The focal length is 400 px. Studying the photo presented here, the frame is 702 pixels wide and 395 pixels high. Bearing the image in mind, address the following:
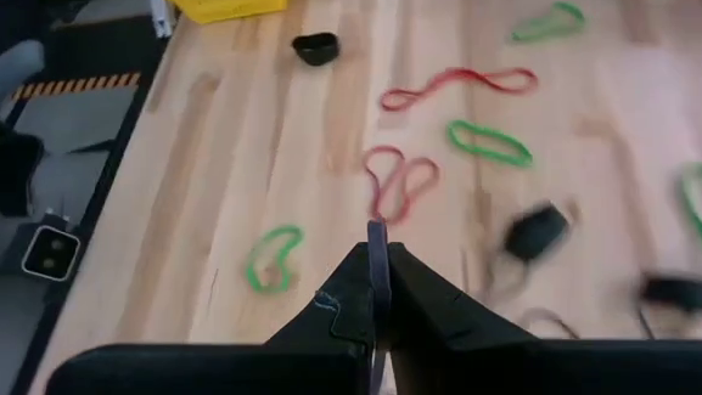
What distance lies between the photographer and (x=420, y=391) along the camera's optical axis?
0.235ft

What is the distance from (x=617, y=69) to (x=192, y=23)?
1.607ft

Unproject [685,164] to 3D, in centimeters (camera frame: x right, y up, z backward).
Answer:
(25.2, 2.5, -29.8)

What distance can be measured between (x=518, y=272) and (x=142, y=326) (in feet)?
1.019

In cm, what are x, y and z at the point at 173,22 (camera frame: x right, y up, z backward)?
(-23.6, 23.3, -51.8)

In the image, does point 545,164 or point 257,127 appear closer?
point 545,164

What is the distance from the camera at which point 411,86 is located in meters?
0.388

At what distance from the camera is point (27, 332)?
0.359 metres

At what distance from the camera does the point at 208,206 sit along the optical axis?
37.9cm

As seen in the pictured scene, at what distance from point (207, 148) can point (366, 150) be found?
17.1 centimetres

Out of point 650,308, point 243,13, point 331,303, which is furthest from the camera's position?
point 243,13

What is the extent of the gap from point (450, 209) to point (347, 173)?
9.8cm

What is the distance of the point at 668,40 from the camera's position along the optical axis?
34.8 cm

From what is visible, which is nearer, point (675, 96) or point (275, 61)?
point (675, 96)

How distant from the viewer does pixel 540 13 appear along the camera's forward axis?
1.290ft

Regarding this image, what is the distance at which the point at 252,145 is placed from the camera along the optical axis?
0.401 m

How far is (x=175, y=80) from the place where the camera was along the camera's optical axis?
47.3cm

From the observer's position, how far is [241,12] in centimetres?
48.7

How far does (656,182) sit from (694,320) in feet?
0.327

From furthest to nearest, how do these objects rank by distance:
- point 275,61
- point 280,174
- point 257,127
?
point 275,61, point 257,127, point 280,174

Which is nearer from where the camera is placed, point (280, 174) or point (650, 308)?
point (650, 308)

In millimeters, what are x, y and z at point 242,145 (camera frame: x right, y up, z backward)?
(-111, 54, -403)

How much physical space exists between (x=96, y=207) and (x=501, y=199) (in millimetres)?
400
